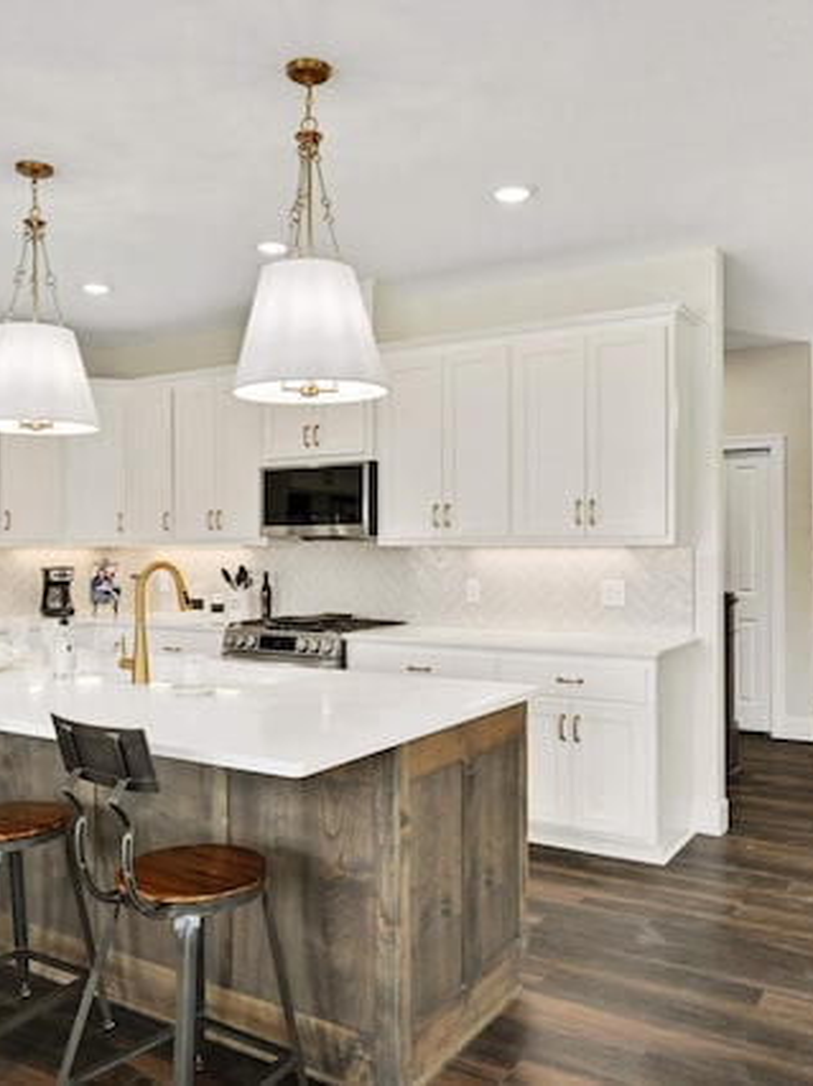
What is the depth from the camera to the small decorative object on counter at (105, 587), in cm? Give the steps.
Edge pixels: (106, 557), (105, 612)
Physical span across the view ≈ 36.3 cm
Apparent span = √((106 - 105)² + (612 - 557)²) = 55 px
Focal length ≈ 990 px
Depth = focal length · physical span / apparent span = 990 · 36.3 / 55 = 653.4 cm
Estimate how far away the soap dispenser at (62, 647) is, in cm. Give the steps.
Edge pixels: (63, 616), (62, 678)
Physical span across the view ≈ 20.3 cm
Apparent span = √((63 - 62)² + (678 - 616)²) = 62 px
Depth = focal length · physical span / apparent span = 990 · 20.3 / 62 = 324.1 cm
